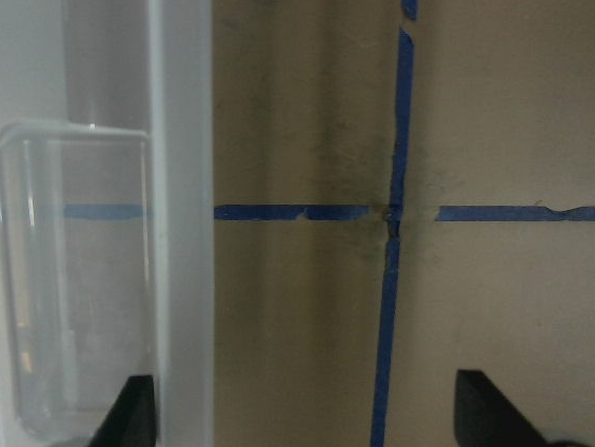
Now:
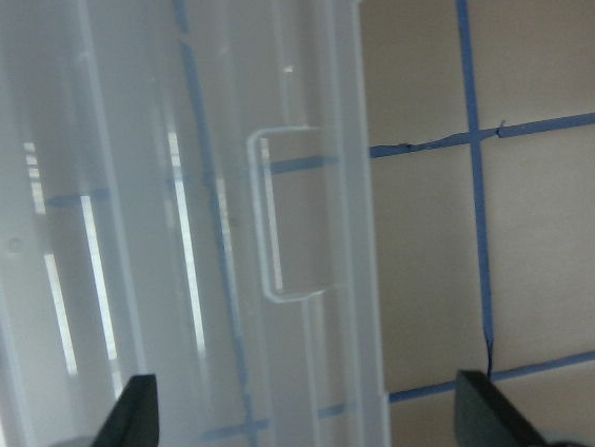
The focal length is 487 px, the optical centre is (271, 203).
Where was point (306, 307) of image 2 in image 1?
hidden
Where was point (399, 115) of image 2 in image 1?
out of view
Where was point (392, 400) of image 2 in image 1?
out of view
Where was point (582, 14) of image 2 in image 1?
out of view
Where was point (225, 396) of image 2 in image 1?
out of view
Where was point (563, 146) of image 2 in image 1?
out of view
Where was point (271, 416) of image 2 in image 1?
out of view
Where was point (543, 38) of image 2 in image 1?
out of view
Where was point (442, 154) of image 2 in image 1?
out of view
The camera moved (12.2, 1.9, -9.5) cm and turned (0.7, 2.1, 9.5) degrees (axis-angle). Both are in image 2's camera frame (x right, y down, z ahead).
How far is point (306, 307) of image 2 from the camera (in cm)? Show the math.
Same point in image 1: hidden, so can't triangulate
Depth by eye ≈ 44.5 cm
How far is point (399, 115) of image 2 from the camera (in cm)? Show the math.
Same point in image 1: out of view, so can't triangulate
Depth by eye ≈ 42.6 cm
